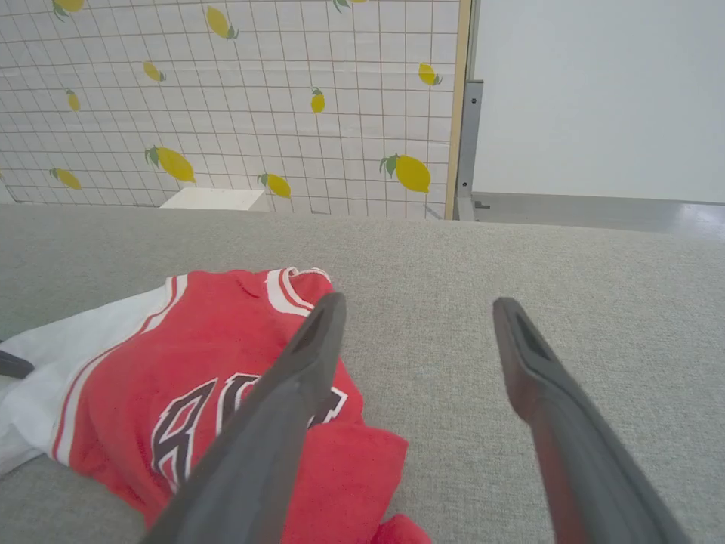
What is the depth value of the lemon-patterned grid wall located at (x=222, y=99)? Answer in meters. 0.852
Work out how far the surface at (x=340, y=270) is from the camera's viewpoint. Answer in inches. 12.7
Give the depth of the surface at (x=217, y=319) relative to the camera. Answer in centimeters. 25.5
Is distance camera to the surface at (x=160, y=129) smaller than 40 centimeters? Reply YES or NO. NO
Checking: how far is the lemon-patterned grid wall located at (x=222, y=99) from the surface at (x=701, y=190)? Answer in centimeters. 127.3
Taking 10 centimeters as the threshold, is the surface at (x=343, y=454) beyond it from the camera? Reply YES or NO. YES
